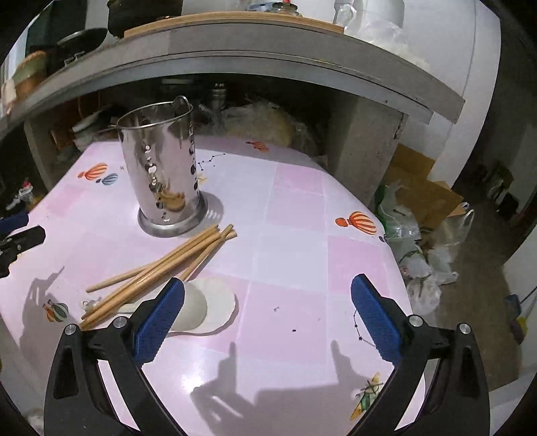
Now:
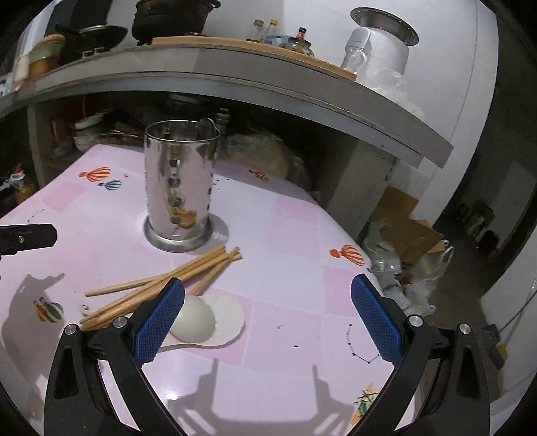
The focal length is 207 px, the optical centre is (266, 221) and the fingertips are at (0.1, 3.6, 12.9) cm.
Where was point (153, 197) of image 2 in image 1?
[138, 185]
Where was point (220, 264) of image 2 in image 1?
[211, 245]
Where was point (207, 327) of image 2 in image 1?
[198, 313]
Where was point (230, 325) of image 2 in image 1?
[221, 310]
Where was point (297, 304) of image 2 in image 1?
[297, 282]
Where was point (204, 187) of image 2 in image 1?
[186, 167]
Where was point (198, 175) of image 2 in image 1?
[177, 156]
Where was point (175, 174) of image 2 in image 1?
[150, 159]
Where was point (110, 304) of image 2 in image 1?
[108, 296]
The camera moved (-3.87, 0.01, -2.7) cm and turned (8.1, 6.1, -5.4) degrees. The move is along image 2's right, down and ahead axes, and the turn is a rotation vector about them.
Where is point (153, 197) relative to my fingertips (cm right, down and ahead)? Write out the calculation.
In image 1: (138, 185)
Lens distortion: too large to triangulate
Depth by eye: about 23.9 cm
Right of the camera: about -14.6 cm
Down from the camera: about -3.1 cm
From the fingertips = (right, down, depth) - fingertips = (-14.6, -3.1, 23.9) - (0.1, 3.6, 12.9) = (-14.7, -6.7, 11.0) cm
Would the fingertips close on that exact spot? no
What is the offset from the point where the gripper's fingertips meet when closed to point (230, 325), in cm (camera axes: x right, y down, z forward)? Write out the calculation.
In image 1: (221, 310)
Lens distortion: noticeable, but triangulation still works here
Corrected for the turn = (221, 310) rotated by (-8.1, -6.1, 5.4) degrees = (182, 345)
Parallax in x = 182 - 230 = -48 px
Pixels from centre = 182 - 266 = -84 px
Depth = (focal length * move right - pixels from centre * move ahead) / parallax = (207 * (-3.87) - (-84) * (-2.7)) / (-48) = (-801.09 - 226.8) / (-48) = -1027.89 / (-48) = 21.4 cm
Right of the camera: about -4.1 cm
Down from the camera: about 11.9 cm
From the fingertips = (right, down, depth) - fingertips = (-4.1, 11.9, 21.4) - (0.1, 3.6, 12.9) = (-4.2, 8.3, 8.5) cm
Would the fingertips close on that exact spot? no
